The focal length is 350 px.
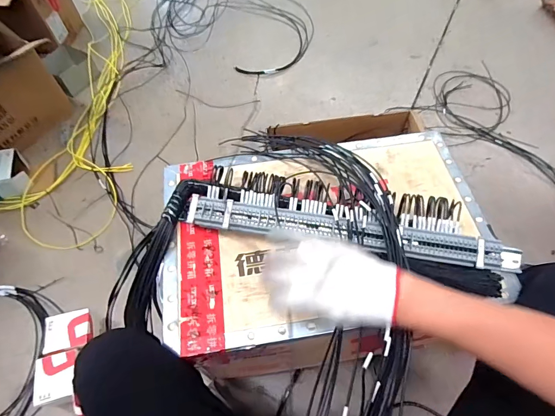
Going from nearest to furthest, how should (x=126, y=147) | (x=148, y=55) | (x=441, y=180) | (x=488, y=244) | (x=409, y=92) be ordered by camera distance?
(x=488, y=244) < (x=441, y=180) < (x=126, y=147) < (x=409, y=92) < (x=148, y=55)

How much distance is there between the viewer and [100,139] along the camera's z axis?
4.070 feet

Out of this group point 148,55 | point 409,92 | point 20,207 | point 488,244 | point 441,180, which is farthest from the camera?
point 148,55

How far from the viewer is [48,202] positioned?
1.098 m

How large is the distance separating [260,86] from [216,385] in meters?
1.074

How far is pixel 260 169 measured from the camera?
2.026ft

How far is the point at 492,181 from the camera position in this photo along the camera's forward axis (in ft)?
3.880

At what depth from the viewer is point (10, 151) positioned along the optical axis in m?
1.112

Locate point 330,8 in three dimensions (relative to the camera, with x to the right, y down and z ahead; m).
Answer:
(0.264, -0.991, 1.738)

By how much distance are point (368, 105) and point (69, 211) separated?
3.620 feet

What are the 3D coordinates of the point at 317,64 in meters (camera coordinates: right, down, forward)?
(0.170, -0.608, 1.481)

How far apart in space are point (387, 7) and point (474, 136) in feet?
2.950

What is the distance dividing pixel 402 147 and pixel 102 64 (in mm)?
1344

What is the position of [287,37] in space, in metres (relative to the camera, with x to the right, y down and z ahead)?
(0.047, -0.774, 1.589)

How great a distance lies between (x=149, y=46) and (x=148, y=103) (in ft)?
1.359

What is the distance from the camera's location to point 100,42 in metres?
1.551

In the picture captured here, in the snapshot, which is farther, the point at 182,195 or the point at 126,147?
the point at 126,147

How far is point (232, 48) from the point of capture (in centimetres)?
152.1

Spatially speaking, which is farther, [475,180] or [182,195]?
[475,180]

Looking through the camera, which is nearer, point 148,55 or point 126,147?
point 126,147

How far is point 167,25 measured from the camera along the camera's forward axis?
1.658 m

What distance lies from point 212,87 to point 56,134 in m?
0.588

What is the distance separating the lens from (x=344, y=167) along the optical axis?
570mm
